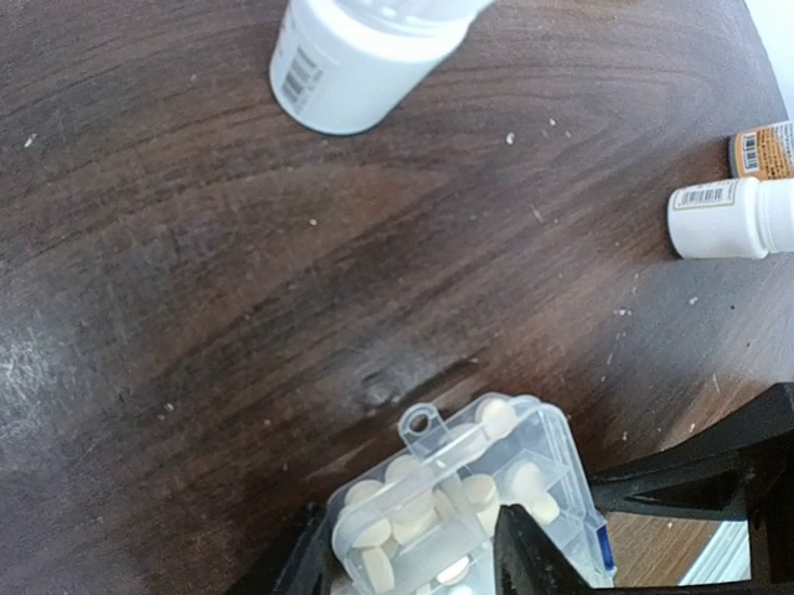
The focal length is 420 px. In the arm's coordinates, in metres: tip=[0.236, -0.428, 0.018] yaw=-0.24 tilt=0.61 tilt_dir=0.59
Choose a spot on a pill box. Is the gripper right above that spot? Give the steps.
Pill box: pixel (414, 521)
Going straight down, the gripper lands at: (412, 526)
Error right in the image ≈ 0.001 m
Error up in the image ≈ 0.001 m
Image right, in the arm's axes = (cos(yaw), sin(yaw)) = (cos(-0.24), sin(-0.24)) = (0.971, -0.238)
Image up, in the arm's axes = (-sin(yaw), cos(yaw)) = (0.238, 0.971)
Move = error right · image right + error up · image up = 0.001 · (0.971, -0.238) + 0.001 · (0.238, 0.971) = (0.001, 0.001) m
New position = tip + move = (0.236, -0.428) + (0.001, 0.001) = (0.237, -0.427) m
Length of the move = √(0.001² + 0.001²) = 0.001 m
Lined up (within 0.02 m)? 0.001 < 0.02, so yes
